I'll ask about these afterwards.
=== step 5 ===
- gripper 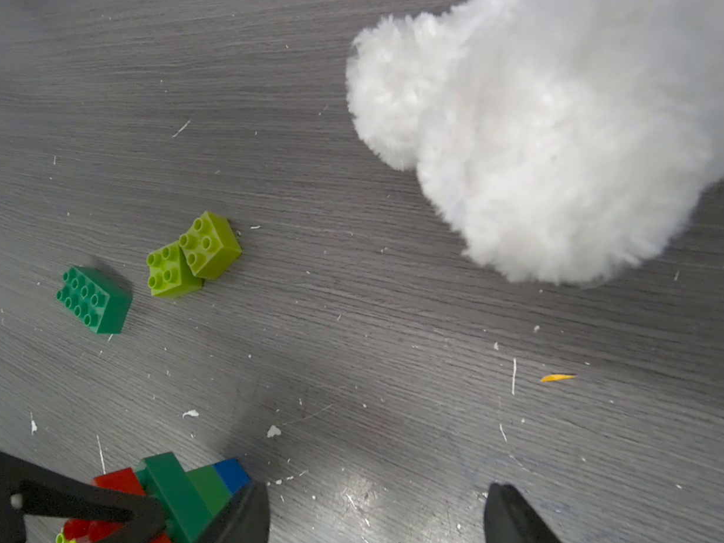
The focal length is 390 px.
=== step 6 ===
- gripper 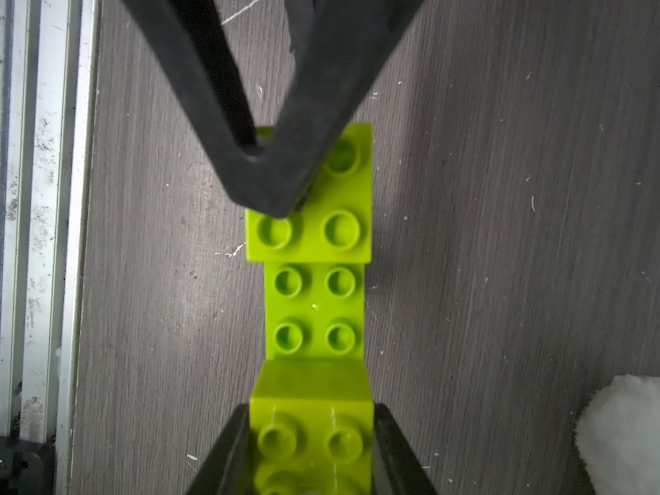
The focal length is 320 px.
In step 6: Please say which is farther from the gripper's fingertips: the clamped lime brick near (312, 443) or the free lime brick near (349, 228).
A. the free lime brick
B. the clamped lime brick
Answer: A
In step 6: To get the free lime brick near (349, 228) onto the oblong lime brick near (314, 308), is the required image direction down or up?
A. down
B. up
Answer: A
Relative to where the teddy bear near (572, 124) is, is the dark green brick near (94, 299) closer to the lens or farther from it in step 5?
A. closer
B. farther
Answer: B
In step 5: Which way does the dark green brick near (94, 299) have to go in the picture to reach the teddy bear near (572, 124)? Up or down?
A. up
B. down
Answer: A
